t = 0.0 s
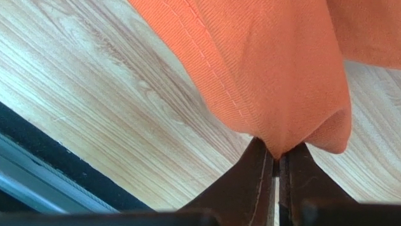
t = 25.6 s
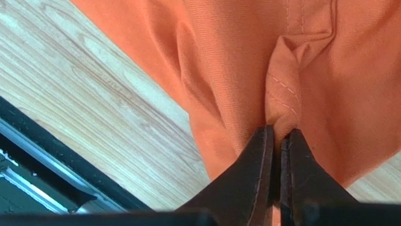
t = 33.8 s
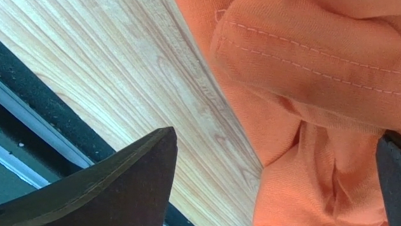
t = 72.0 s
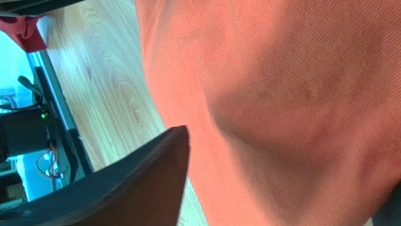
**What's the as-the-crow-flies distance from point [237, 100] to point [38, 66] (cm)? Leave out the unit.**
59.4

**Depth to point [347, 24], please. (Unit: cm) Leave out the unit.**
10.3

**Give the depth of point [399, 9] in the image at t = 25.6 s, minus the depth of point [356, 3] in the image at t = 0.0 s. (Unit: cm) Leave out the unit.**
2.4

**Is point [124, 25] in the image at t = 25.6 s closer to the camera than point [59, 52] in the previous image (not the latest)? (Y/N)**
N

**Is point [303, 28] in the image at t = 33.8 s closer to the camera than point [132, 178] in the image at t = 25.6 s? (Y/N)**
Y

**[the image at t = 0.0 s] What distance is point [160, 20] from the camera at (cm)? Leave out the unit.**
15.0

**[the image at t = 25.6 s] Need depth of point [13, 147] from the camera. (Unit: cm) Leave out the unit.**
30.8

